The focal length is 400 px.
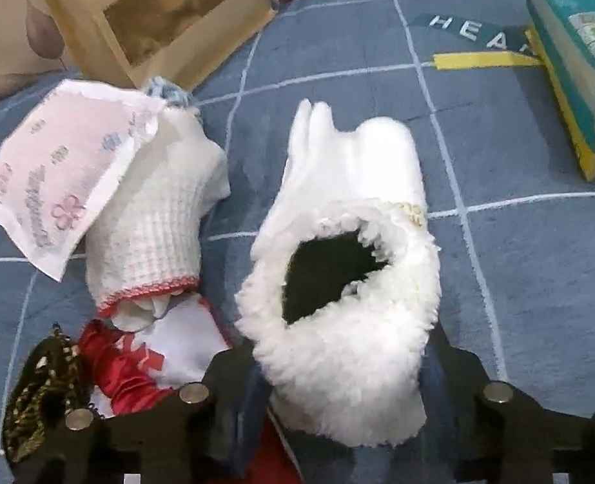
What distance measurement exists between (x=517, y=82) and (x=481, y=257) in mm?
134

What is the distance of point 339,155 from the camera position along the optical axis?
0.515 feet

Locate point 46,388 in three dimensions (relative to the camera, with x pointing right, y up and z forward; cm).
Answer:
(-9.5, -5.5, 11.9)

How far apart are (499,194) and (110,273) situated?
0.170 meters

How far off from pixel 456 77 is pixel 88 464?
25.5cm

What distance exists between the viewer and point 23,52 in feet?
1.271

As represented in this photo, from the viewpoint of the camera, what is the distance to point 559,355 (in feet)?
0.382

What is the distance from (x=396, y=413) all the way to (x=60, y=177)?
0.453 ft

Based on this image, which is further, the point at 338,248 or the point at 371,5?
the point at 371,5

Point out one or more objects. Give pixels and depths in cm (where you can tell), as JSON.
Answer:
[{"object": "red pouch", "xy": [193, 377]}, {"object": "dark scrunchie", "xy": [38, 389], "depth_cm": 12.1}, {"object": "knitted white glove", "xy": [153, 221], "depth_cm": 14.7}, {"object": "floral paper sheet", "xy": [50, 177], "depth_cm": 13.0}, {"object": "fluffy white glove", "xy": [347, 293], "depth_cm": 9.2}]

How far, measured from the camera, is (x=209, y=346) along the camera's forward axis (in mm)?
135

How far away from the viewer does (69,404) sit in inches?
4.78

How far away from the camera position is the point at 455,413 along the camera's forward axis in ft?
0.211

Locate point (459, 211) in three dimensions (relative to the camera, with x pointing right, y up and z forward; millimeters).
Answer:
(71, 13, 164)

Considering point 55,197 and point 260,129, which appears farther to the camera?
point 260,129

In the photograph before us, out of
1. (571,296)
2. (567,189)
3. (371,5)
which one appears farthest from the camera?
(371,5)

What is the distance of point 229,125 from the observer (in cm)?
24.0

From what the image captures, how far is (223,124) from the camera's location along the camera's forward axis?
243 mm
